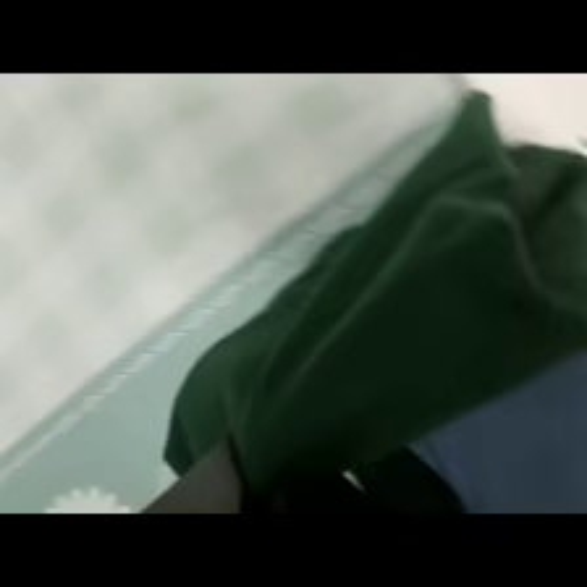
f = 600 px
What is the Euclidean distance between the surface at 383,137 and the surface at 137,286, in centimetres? 25.5 cm.
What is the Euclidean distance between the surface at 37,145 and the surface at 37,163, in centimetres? 1.8 cm.
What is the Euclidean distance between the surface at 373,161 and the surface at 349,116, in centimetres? 4.0 cm.
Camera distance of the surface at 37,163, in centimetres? 57.9 cm.
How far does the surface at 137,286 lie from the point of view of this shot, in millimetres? 562 mm.
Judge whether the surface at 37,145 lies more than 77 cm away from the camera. No.
